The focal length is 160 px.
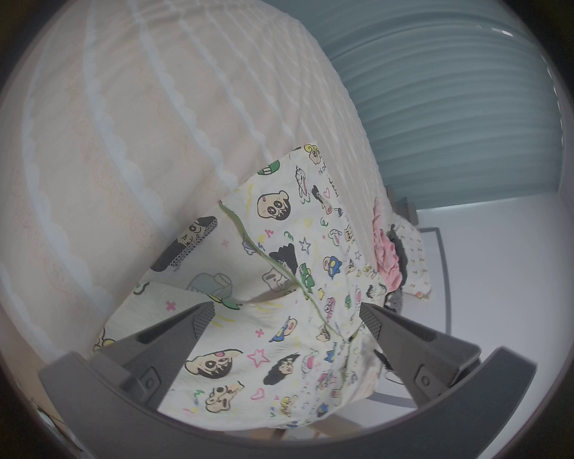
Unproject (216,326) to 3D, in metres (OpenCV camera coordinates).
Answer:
(-0.054, 0.074, 0.102)

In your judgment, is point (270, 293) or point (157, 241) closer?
point (157, 241)

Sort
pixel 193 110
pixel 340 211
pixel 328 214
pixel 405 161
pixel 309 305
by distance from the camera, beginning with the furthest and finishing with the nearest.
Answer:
pixel 405 161, pixel 340 211, pixel 328 214, pixel 309 305, pixel 193 110

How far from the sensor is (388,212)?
1038 mm

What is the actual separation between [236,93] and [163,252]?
216 mm

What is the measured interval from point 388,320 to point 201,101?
24.9cm

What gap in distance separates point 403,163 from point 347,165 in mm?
1226

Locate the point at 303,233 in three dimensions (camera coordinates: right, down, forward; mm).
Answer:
(25, 6, 235)

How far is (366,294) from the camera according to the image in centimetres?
41.0

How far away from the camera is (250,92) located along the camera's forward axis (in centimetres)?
18.5

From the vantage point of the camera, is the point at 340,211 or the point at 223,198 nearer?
the point at 223,198

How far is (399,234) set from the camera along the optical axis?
1.039 metres

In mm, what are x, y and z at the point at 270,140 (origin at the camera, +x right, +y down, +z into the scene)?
(-24, -130, 206)

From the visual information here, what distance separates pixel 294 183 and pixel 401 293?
0.947 meters

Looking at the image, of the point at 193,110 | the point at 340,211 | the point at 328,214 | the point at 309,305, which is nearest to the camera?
the point at 193,110

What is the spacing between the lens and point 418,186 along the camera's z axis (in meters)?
1.303

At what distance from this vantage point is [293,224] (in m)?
0.220

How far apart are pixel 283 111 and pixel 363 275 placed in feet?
1.438

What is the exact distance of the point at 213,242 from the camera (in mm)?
136

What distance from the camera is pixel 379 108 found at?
922 mm

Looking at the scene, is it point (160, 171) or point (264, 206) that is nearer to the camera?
point (160, 171)

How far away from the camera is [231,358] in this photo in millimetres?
121

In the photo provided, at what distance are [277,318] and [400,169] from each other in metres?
1.687
